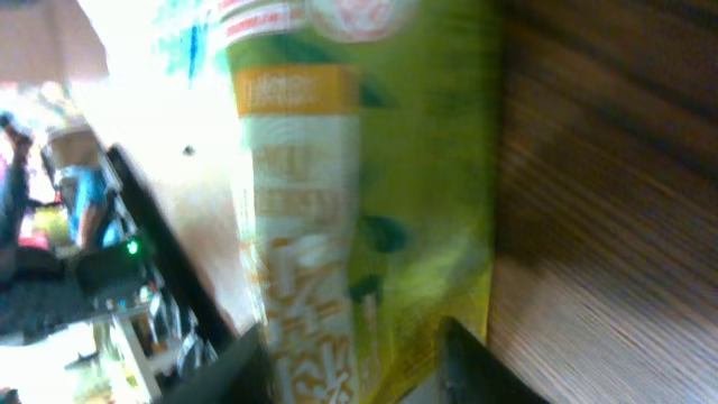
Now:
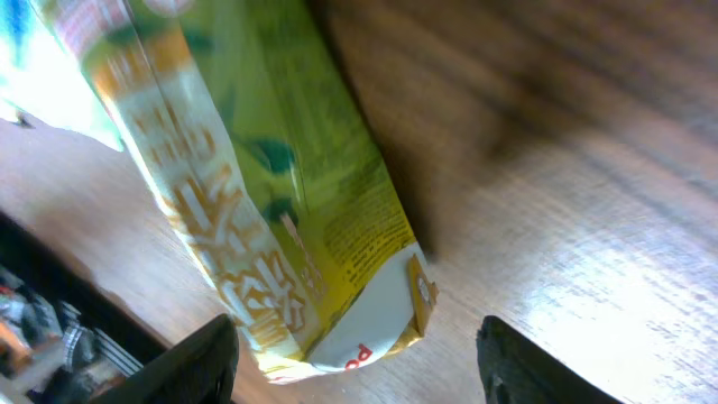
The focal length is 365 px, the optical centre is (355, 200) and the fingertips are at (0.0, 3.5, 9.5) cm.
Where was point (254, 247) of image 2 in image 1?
[327, 326]
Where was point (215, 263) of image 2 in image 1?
[282, 333]
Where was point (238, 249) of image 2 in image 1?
[310, 325]
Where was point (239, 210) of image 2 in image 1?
[328, 282]
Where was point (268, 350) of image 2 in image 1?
out of view
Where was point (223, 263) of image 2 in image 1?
[290, 335]
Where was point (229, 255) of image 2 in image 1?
[299, 328]
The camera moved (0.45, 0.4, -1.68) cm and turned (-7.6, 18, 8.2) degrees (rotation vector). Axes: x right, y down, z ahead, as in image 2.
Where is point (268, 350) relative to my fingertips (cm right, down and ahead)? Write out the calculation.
Same point in image 1: out of view, so can't triangulate
Estimated depth ≈ 9.2 cm
Right of the camera = (x - centre x) · depth / focal length = (268 - 355) · 9.2 / 365 = -2.2 cm
Down from the camera = (y - centre y) · depth / focal length = (350 - 200) · 9.2 / 365 = 3.8 cm
Offset = (right, down, depth) - fingertips = (-2.2, 3.8, 9.2) - (0.0, 3.5, 9.5) = (-2.2, 0.3, -0.3) cm
Would the fingertips close on that exact spot? maybe
